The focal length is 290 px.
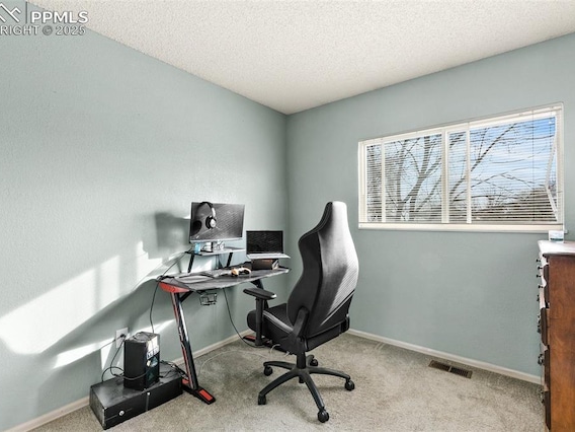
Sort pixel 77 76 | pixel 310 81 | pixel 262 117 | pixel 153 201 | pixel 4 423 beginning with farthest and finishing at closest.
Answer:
pixel 262 117
pixel 310 81
pixel 153 201
pixel 77 76
pixel 4 423

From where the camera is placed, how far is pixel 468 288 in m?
2.58

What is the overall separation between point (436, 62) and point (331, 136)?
1.26 metres

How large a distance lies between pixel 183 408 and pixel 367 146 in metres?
2.93

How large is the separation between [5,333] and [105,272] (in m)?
0.61

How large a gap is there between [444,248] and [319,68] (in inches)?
80.0

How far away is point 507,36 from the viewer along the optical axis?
2.19 metres

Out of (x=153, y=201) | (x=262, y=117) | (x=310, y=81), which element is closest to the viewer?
(x=153, y=201)

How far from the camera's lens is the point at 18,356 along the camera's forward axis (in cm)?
176

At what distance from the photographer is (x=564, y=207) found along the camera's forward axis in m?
2.19

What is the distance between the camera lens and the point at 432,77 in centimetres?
277

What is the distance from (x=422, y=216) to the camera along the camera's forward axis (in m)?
2.91

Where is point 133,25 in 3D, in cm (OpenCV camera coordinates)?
(-111, -136, 208)

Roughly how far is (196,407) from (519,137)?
127 inches

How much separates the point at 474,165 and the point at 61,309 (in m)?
3.43

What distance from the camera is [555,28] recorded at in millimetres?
2116

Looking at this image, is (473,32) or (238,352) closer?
(473,32)

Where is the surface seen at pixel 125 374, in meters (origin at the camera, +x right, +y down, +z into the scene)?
(-1.14, 1.11, 2.03)

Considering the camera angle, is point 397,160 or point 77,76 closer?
point 77,76

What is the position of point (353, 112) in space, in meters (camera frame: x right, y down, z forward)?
(0.75, -1.17, 3.28)

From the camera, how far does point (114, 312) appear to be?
2.21 m

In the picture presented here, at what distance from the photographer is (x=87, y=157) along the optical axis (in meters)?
2.09
